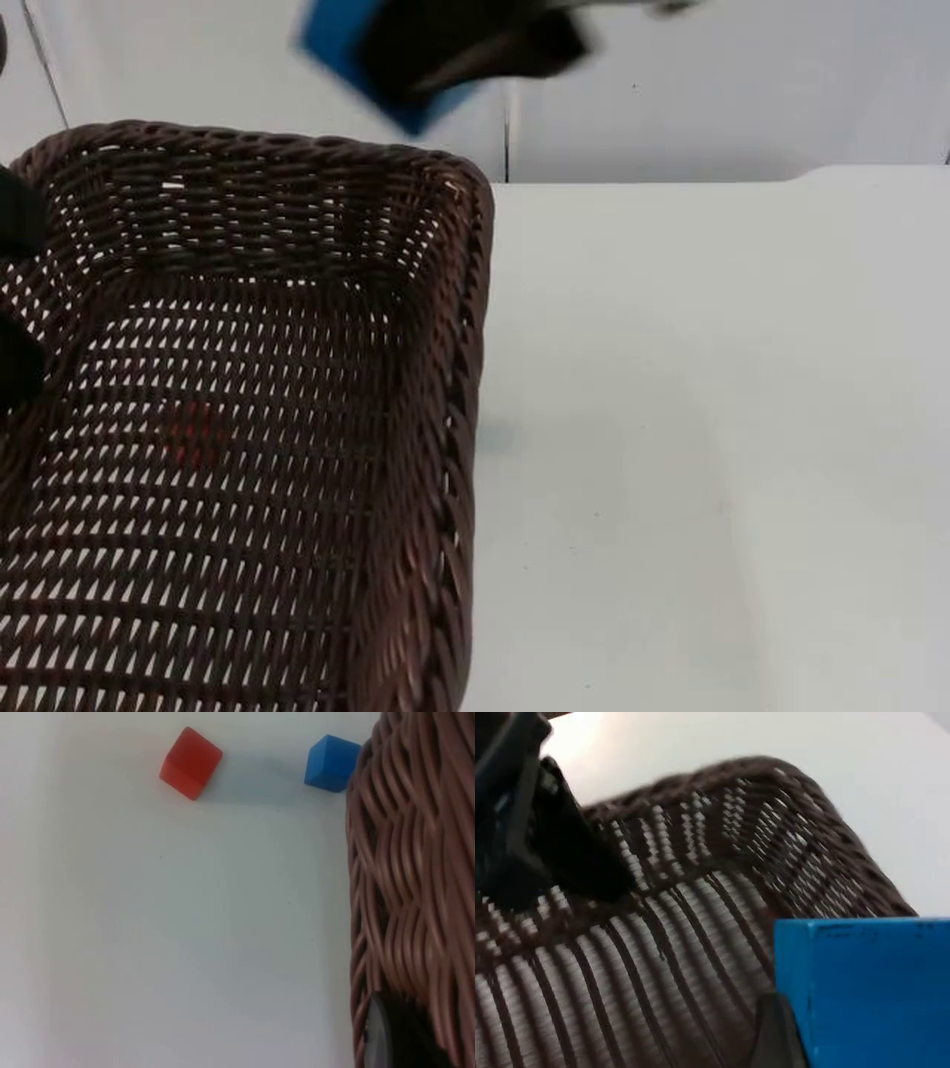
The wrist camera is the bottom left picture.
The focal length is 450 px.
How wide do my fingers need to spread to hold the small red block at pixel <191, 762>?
0.030 metres
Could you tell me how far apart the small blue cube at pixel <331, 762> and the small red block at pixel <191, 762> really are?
0.104 metres
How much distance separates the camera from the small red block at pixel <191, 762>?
0.291 metres
